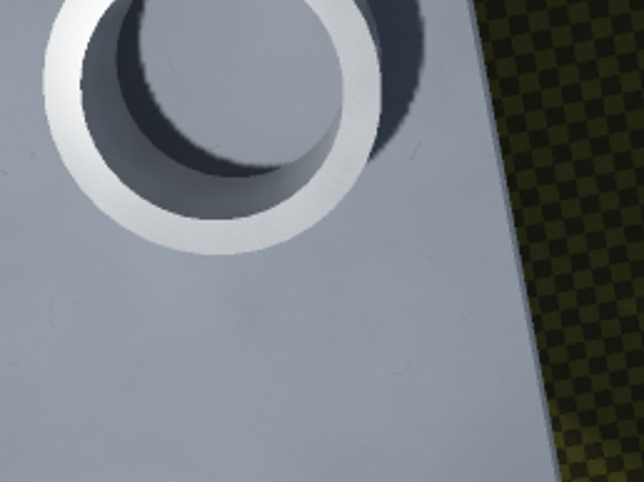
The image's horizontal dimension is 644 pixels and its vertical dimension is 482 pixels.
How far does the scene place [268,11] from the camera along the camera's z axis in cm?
37.3

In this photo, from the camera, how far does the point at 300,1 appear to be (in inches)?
14.65

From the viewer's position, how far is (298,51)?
1.237 feet

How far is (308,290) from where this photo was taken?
40.3 centimetres
